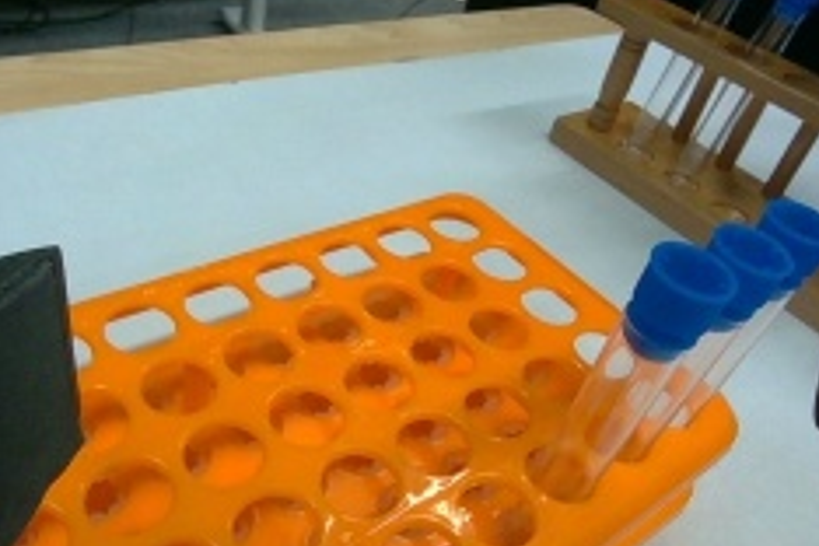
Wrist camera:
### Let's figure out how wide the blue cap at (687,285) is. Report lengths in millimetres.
About 15 millimetres, judging by the image.

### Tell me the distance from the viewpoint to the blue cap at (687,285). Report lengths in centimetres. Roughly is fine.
That's 14 centimetres.

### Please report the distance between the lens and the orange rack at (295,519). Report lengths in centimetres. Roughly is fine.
17 centimetres from the camera.

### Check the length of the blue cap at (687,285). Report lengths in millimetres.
I make the blue cap at (687,285) about 22 millimetres.

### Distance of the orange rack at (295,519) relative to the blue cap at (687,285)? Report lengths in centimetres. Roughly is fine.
That's roughly 10 centimetres.

